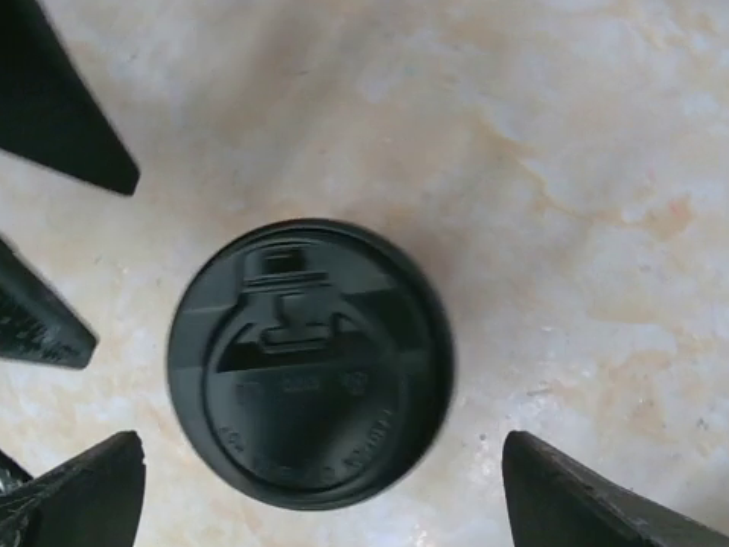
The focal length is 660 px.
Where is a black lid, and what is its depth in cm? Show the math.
Pixel: (311, 343)
Endpoints: (310, 220), (310, 508)
Apparent size = 508 − 220 = 288 px
Physical size ≈ 8.7 cm
Depth = focal length × physical size ÷ apparent size = 660 × 8.7 ÷ 288 = 19.9 cm
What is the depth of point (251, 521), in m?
0.315
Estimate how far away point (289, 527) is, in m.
0.313
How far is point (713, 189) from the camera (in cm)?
26.7
